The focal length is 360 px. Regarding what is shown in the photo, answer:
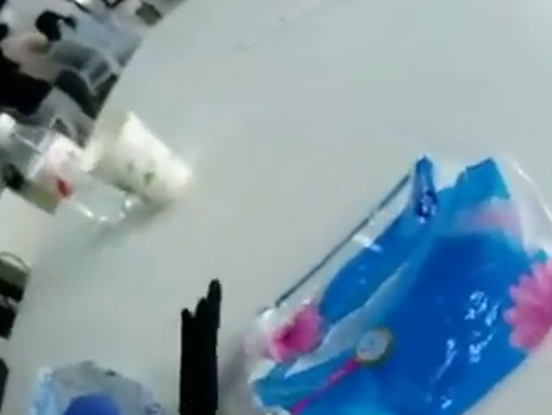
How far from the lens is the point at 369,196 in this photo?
0.646 feet

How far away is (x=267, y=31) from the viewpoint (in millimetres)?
409

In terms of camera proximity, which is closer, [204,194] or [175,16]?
[204,194]

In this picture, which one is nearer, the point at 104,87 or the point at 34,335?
the point at 34,335

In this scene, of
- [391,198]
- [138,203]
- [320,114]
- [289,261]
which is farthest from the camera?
[138,203]

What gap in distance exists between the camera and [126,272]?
0.989ft

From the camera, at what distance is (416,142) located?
197 millimetres

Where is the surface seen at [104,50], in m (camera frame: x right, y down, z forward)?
(-1.213, -1.256, 2.344)

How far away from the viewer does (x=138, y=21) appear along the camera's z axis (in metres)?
2.897

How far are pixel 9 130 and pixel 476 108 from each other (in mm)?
384

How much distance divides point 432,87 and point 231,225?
0.552 ft

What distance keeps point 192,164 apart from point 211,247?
4.48 inches

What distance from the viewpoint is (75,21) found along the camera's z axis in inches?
87.08

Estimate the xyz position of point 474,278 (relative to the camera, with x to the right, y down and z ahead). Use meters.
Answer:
(0.078, 0.023, 0.122)

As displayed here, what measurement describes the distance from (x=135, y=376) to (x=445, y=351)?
8.16 inches

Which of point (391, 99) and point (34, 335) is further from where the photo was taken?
point (34, 335)

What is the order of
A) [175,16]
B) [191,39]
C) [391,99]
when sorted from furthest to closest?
[175,16], [191,39], [391,99]

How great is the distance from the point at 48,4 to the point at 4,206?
2.382 metres

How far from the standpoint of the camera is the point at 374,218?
183 millimetres

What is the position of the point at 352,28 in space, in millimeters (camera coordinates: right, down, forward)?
(78, -167, 302)

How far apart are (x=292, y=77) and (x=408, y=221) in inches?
8.06

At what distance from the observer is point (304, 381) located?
12.5 cm

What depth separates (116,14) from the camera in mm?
2748
